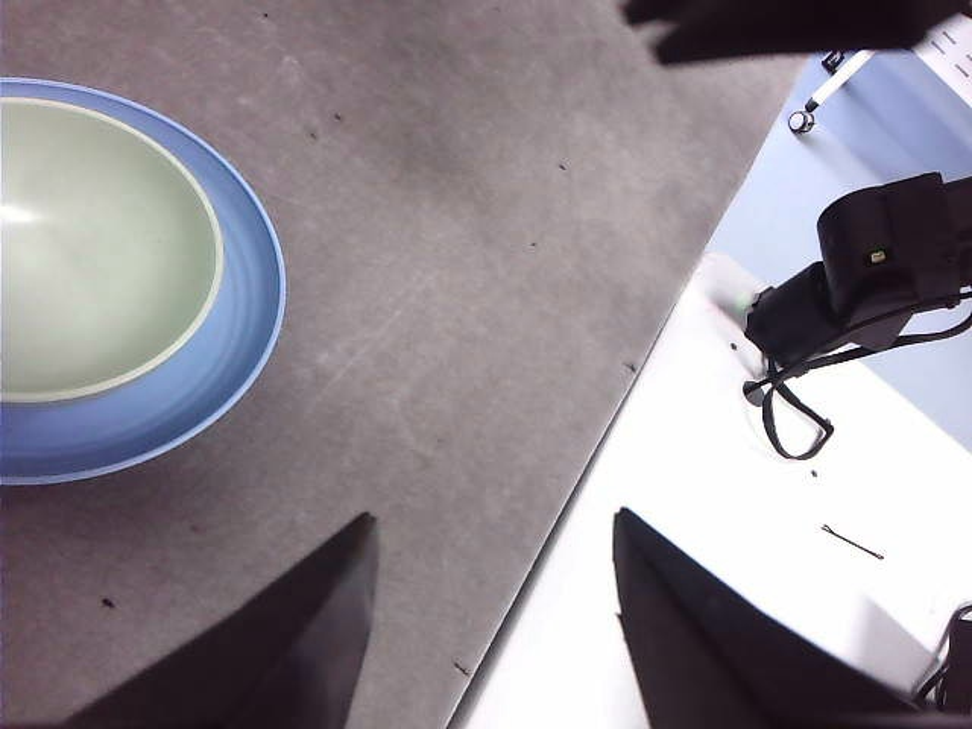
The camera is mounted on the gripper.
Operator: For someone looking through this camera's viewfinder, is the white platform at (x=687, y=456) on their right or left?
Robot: Right.
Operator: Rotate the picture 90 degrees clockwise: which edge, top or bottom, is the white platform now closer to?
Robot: Bottom.
